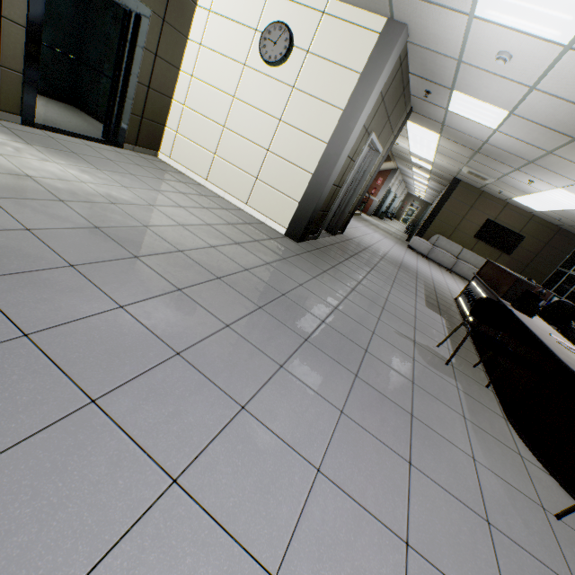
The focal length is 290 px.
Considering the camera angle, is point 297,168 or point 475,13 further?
point 297,168

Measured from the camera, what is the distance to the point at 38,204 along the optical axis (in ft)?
7.89

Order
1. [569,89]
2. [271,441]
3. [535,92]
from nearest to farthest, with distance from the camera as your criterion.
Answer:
[271,441] → [569,89] → [535,92]

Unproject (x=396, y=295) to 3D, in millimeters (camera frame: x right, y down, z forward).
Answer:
(1933, 135, 5090)

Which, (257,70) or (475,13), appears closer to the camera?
(475,13)

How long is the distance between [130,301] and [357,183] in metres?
6.04

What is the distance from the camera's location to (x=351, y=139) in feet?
14.6

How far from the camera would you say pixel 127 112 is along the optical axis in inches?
193

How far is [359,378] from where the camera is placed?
2.34m

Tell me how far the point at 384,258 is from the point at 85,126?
7223 mm

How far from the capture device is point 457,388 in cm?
300

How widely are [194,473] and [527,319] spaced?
4688mm

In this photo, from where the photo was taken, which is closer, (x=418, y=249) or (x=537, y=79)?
(x=537, y=79)

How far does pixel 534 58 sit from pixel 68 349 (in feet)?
16.9

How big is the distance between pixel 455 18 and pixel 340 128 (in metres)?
1.70

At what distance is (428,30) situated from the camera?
146 inches

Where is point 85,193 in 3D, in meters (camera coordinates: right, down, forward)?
(-2.09, -0.97, 2.98)

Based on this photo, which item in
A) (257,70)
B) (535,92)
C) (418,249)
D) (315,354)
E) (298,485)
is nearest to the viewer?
(298,485)

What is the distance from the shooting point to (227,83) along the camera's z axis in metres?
4.99

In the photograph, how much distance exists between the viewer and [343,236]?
7.81 m

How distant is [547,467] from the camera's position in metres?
2.39

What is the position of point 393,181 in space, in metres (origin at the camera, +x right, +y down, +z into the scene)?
(7.03, -7.09, 19.14)

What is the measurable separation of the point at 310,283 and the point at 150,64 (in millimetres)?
4652
